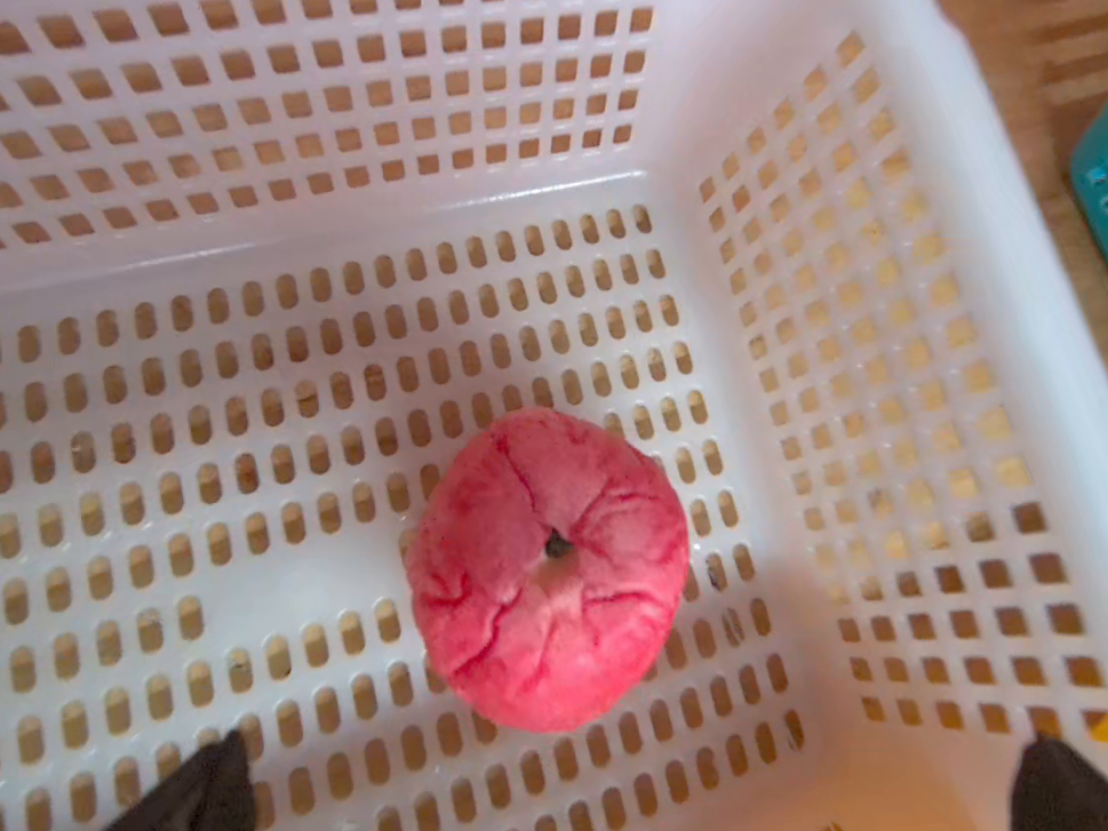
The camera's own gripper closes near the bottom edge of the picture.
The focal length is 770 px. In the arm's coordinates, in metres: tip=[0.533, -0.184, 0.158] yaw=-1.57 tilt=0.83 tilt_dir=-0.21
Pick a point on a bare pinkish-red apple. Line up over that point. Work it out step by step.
Bare pinkish-red apple: at (548, 558)
Going straight down, the gripper lands at: (558, 716)
Error right in the picture: about -0.004 m
Error up in the picture: about 0.029 m
Picture right, in the arm's axes = (cos(yaw), sin(yaw)) = (cos(-1.57), sin(-1.57)) = (0.001, -1.000)
Picture up, in the arm's axes = (-sin(yaw), cos(yaw)) = (1.000, 0.001)
Move = error right * picture right + error up * picture up = -0.004 * (0.001, -1.000) + 0.029 * (1.000, 0.001) = (0.029, 0.004) m
Goal = tip + move = (0.533, -0.184) + (0.029, 0.004) = (0.562, -0.180) m
Length of the move = sqrt(0.029^2 + 0.004^2) = 0.029 m
Lined up to begin with (within 0.02 m)? 0.029 >= 0.02, so no
